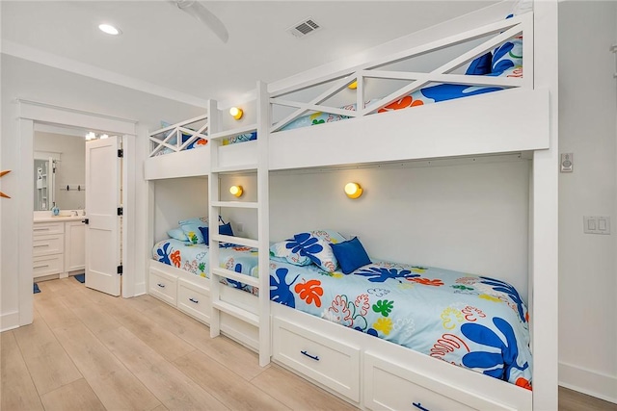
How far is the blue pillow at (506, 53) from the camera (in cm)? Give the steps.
Edge pixels: (521, 37), (490, 74)
Physical size: about 22.1 cm
Size in pixels = sqrt((521 - 490)^2 + (74 - 37)^2) = 48 px
Focal length: about 280 px
Depth = focal length * physical size / size in pixels = 280 * 22.1 / 48 = 128.9 cm
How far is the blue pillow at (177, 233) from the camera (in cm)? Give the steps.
Edge pixels: (166, 232), (188, 238)
Physical size: about 27.9 cm
Size in pixels = sqrt((188 - 166)^2 + (238 - 232)^2) = 23 px
Depth = focal length * physical size / size in pixels = 280 * 27.9 / 23 = 339.7 cm
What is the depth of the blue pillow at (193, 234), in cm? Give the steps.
Edge pixels: (180, 226), (206, 226)
Physical size: about 32.5 cm
Size in pixels = 206 - 180 = 26 px
Depth = focal length * physical size / size in pixels = 280 * 32.5 / 26 = 350.0 cm
